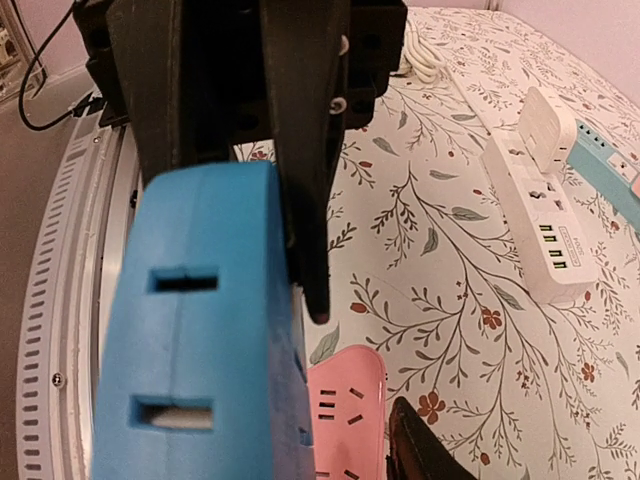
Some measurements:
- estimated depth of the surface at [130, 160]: 31.1 centimeters.
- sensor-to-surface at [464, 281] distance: 22.3 centimeters.
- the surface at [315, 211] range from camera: 5.6 centimeters.
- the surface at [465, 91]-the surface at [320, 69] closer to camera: The surface at [320, 69].
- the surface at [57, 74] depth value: 49.0 centimeters.
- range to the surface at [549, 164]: 22.6 centimeters.
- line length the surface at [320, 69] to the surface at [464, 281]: 20.2 centimeters.
